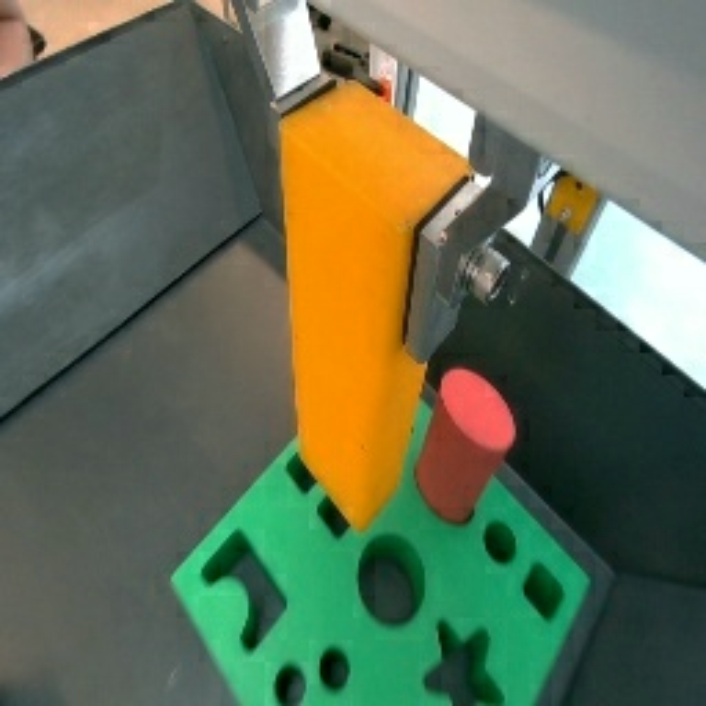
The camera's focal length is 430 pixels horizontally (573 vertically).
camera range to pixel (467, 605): 32.1 centimetres
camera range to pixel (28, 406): 43.3 centimetres
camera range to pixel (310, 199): 13.4 centimetres
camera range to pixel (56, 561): 37.1 centimetres
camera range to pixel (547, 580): 33.8 centimetres
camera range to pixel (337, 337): 15.7 centimetres
